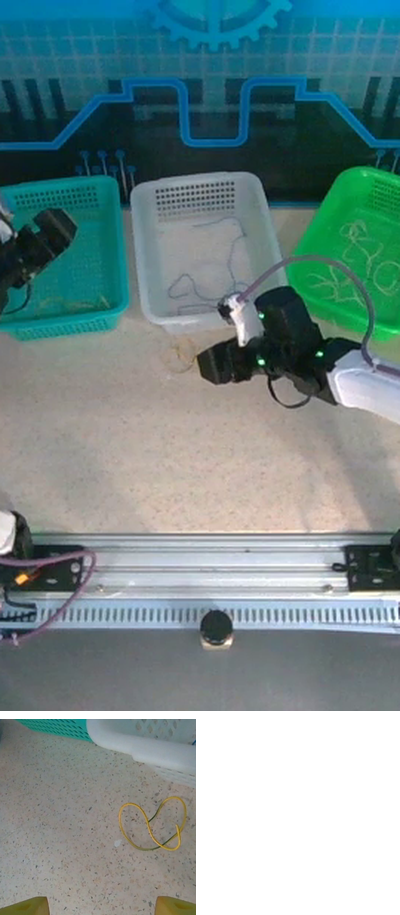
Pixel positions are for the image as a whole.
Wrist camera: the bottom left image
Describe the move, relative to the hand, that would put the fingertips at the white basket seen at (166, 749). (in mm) 39 millimetres to the right, 61 millimetres up and 64 millimetres forward in the gripper frame.
